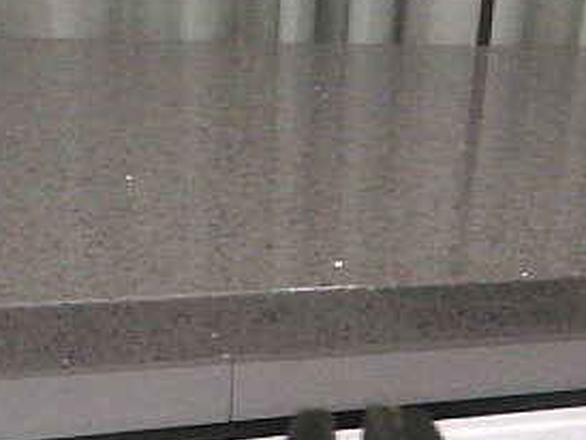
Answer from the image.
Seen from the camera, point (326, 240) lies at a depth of 641 millimeters.
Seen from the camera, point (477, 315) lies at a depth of 605 millimeters.
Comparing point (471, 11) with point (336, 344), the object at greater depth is point (471, 11).
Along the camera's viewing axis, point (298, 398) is 614 millimeters out.
